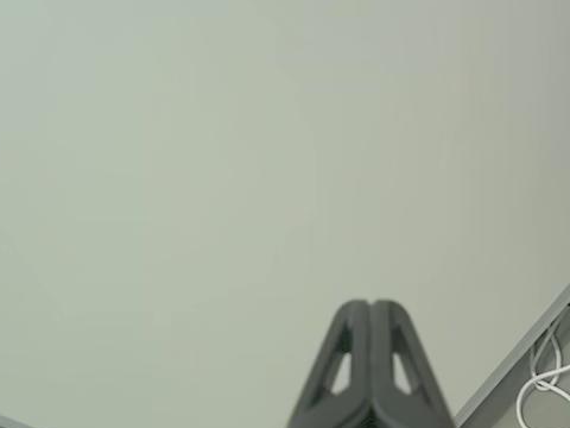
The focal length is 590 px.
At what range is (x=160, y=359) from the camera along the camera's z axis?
905 millimetres

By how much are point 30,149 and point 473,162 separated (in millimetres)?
557

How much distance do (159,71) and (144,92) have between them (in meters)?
0.032

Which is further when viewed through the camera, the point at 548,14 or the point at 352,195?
the point at 352,195

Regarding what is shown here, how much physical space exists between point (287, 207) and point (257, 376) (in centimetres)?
29.1

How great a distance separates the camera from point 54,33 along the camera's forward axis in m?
0.729

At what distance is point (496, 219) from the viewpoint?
754 mm

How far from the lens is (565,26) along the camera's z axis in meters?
0.657

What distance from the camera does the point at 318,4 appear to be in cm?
68.2

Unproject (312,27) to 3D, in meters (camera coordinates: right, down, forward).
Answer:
(0.033, -0.209, 0.693)

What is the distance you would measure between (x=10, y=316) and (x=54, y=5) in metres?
0.450

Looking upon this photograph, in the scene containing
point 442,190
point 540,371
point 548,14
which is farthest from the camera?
point 540,371

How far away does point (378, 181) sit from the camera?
2.475 feet

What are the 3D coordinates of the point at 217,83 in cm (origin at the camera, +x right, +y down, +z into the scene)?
(-7.7, -15.1, 73.1)

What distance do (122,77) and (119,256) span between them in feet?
0.794

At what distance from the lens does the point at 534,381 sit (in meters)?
0.847

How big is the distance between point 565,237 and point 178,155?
1.717 ft

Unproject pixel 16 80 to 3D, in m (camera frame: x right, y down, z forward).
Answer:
(-0.313, -0.153, 0.756)

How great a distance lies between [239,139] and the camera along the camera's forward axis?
75.5cm

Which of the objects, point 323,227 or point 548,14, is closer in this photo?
point 548,14

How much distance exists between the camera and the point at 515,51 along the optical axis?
67.4 centimetres

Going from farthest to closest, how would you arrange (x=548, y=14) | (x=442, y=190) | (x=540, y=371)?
(x=540, y=371) > (x=442, y=190) > (x=548, y=14)

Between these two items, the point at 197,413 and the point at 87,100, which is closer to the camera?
the point at 87,100
